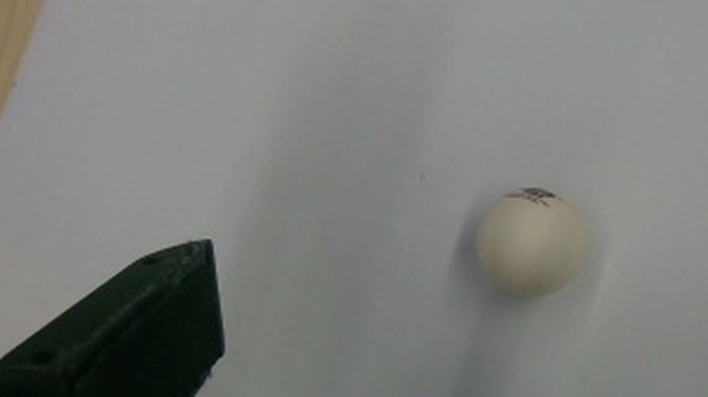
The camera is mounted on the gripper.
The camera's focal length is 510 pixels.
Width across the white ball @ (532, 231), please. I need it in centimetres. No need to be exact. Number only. 4
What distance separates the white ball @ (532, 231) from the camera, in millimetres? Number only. 173
